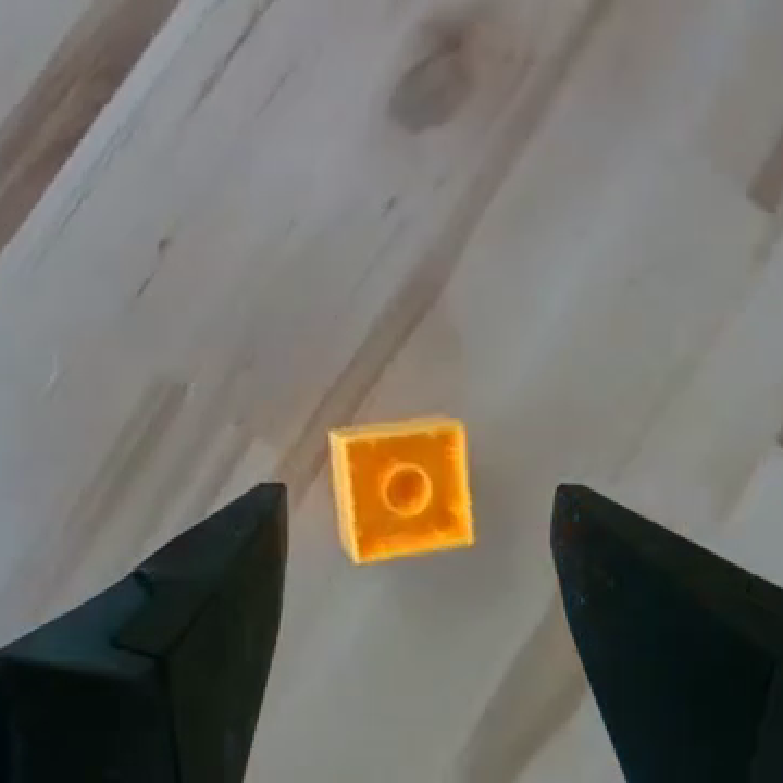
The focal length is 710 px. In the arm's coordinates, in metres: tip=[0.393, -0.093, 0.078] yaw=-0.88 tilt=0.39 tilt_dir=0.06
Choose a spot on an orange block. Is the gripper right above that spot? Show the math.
Orange block: pixel (399, 468)
Going straight down, the gripper lands at: (343, 463)
Error right in the image ≈ 0.014 m
Error up in the image ≈ -0.001 m
Image right, in the arm's axes = (cos(yaw), sin(yaw)) = (cos(-0.88), sin(-0.88)) = (0.637, -0.771)
Image up, in the arm's axes = (-sin(yaw), cos(yaw)) = (0.771, 0.637)
Move = error right × image right + error up × image up = 0.014 × (0.637, -0.771) + (-0.001) × (0.771, 0.637) = (0.008, -0.011) m
New position = tip + move = (0.393, -0.093) + (0.008, -0.011) = (0.401, -0.104) m
Length of the move = √(0.008² + (-0.011)²) = 0.014 m
Lined up (within 0.02 m)? 0.014 < 0.02, so yes
